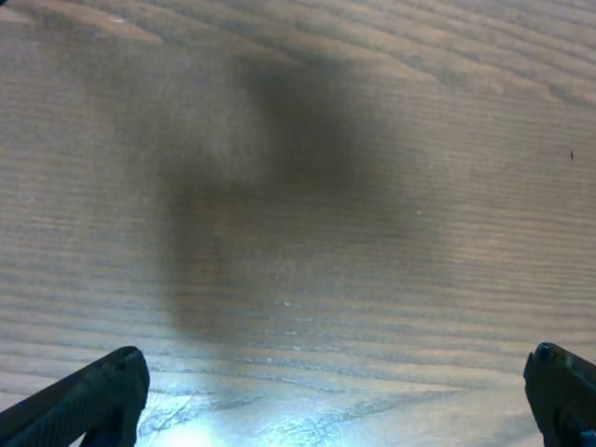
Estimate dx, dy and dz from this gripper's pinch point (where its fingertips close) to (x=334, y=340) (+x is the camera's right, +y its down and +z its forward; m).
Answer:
(0.011, 0.027, 0.115)

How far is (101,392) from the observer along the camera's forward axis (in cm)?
8.1

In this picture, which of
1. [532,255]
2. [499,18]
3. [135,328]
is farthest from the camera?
[499,18]

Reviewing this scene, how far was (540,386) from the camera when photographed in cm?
8.5

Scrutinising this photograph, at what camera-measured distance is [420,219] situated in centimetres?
22.5

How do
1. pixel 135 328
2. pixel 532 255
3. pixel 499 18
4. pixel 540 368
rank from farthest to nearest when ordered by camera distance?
pixel 499 18, pixel 532 255, pixel 135 328, pixel 540 368

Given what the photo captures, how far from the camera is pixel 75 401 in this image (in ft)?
0.24

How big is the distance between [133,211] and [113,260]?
2.5 cm

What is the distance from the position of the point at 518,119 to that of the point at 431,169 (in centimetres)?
7.2

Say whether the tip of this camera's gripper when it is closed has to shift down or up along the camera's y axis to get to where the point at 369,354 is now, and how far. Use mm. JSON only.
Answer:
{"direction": "down", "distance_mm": 35}

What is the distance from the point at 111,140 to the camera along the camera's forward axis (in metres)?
0.21

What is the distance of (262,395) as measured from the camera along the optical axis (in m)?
0.20

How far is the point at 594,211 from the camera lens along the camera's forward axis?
24.0 cm

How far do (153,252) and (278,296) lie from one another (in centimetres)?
6.5

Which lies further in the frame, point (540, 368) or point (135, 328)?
point (135, 328)

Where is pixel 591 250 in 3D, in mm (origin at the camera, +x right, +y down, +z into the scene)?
(186, 17, 236)

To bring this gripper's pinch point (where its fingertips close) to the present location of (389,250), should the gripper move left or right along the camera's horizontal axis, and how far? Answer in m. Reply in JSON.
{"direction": "right", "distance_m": 0.042}

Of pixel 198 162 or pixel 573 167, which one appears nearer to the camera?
pixel 198 162

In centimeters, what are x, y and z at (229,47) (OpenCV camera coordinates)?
(-3.7, -9.7, 22.7)

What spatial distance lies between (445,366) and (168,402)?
0.14m

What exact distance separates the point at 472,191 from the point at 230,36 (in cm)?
16.5

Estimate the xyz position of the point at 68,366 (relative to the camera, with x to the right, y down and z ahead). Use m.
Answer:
(-0.104, 0.066, 0.194)

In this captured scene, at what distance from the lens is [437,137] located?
9.24 inches

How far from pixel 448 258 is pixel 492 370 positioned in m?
0.07

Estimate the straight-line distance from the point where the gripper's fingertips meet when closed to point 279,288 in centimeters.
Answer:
11.7

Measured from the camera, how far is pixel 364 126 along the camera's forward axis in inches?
9.06
